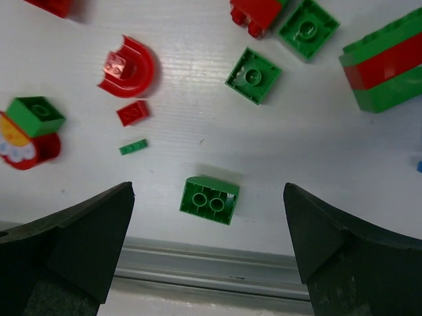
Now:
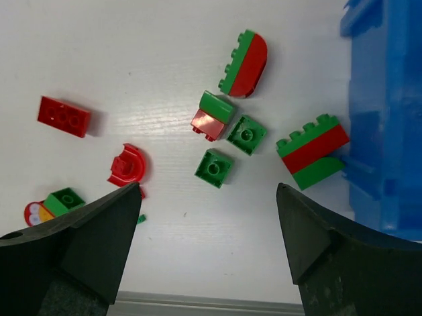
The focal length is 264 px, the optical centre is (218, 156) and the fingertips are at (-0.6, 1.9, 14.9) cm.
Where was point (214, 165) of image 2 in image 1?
[255, 71]
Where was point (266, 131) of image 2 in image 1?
[335, 27]
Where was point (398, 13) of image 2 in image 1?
out of view
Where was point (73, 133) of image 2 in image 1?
[51, 10]
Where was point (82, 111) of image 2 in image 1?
out of view
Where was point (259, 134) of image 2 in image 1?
[326, 30]
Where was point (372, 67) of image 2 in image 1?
out of view
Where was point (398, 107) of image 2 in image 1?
out of view
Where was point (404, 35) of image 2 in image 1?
out of view
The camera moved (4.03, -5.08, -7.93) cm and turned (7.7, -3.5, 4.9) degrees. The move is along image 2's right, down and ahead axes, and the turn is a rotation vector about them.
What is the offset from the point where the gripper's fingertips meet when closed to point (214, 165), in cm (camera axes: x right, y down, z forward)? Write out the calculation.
In image 1: (255, 71)
Lens distortion: small
Corrected for the turn = (255, 71) rotated by (-7.7, 3.5, -4.9) degrees = (264, 105)
Parallax in y = 105 − 165 = -60 px
Pixels from centre = 105 − 156 = -51 px
Depth = (focal length × move down − pixels from centre × move ahead) ÷ parallax = (264 × (-5.08) − (-51) × (-7.93)) ÷ (-60) = (-1341.12 − 404.43) ÷ (-60) = -1745.55 ÷ (-60) = 29.1 cm
Right of the camera = (x − centre x) × depth ÷ focal length = (214 − 218) × 29.1 ÷ 264 = -0.4 cm
Down from the camera = (y − centre y) × depth ÷ focal length = (165 − 156) × 29.1 ÷ 264 = 1.0 cm
From the fingertips = (right, down, depth) − fingertips = (-0.4, 1.0, 29.1) − (-0.6, 1.9, 14.9) = (0.2, -0.9, 14.2) cm
Is that point where the fingertips would close? no
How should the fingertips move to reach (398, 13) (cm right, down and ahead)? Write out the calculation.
In image 1: out of view, so can't triangulate
Depth by eye ≈ 15.8 cm
Right of the camera ≈ 11.0 cm
Down from the camera ≈ -8.7 cm
From the fingertips = (right, down, depth) − fingertips = (11.0, -8.7, 15.8) − (-0.6, 1.9, 14.9) = (11.6, -10.6, 0.9) cm
Is that point where the fingertips would close? no
